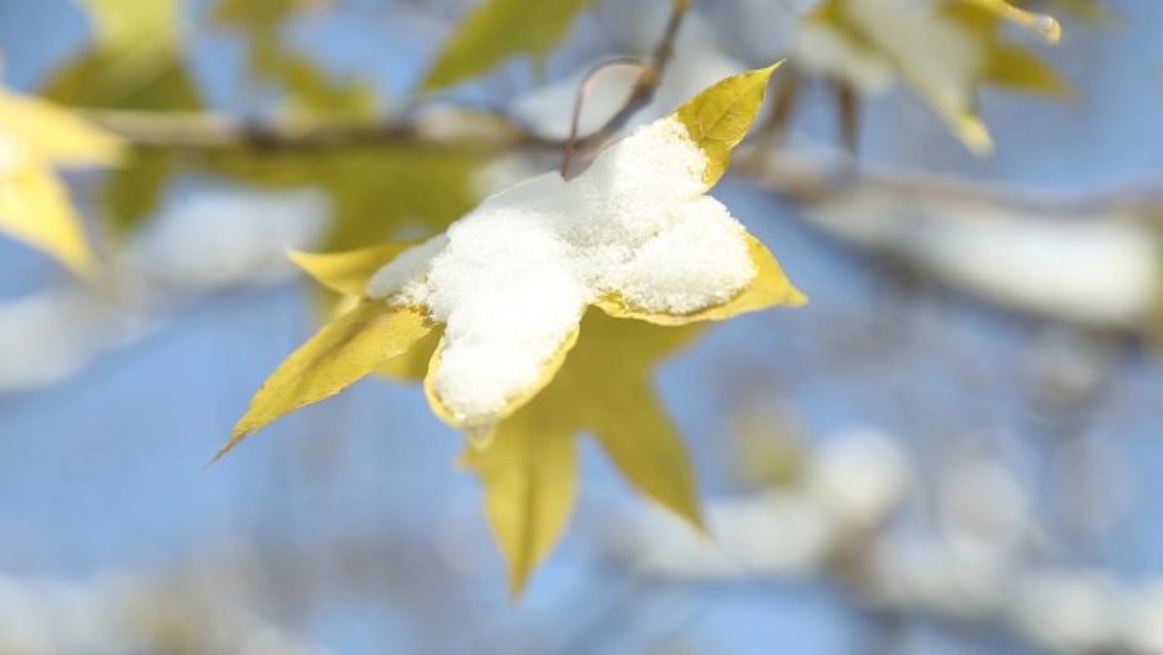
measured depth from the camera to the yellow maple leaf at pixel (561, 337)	202 millimetres.
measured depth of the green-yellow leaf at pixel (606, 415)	265 millimetres.
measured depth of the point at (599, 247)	216 millimetres.
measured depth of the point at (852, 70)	308 millimetres.
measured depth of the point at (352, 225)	390 millimetres.
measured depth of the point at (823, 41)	307 millimetres.
